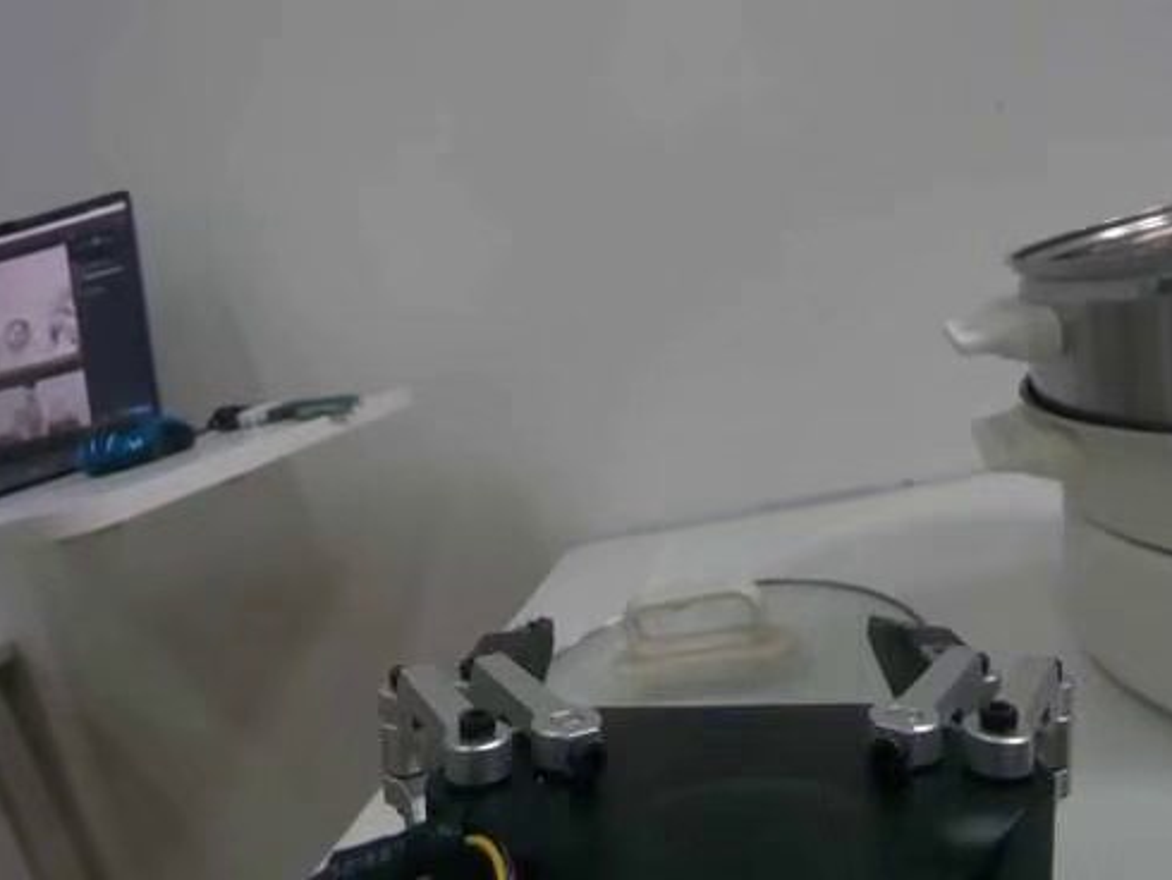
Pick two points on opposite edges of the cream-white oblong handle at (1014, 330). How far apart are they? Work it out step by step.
Physical size ≈ 5.5 cm
Endpoints: (945, 330), (1060, 330)
Size in pixels = 1060 − 945 = 115 px
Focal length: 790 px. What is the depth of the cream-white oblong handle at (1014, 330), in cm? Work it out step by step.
Distance = focal length × physical size ÷ size in pixels = 790 × 5.5 ÷ 115 = 37.8 cm
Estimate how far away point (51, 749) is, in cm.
105.7
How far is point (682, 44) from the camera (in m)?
0.71
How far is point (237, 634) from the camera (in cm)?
95.8
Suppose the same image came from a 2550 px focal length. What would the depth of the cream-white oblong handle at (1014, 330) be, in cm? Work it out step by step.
Distance = focal length × physical size ÷ size in pixels = 2550 × 5.5 ÷ 115 = 122.0 cm
